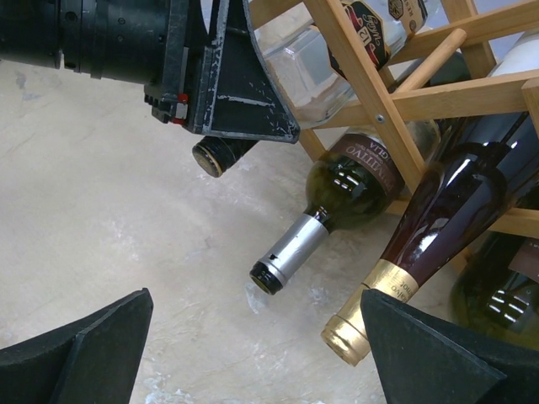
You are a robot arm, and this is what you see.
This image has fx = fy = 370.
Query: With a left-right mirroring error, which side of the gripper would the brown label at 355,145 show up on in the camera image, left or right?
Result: left
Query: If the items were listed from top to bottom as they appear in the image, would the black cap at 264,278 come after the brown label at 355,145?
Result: yes
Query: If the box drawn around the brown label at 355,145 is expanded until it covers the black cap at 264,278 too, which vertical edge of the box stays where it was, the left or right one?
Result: right
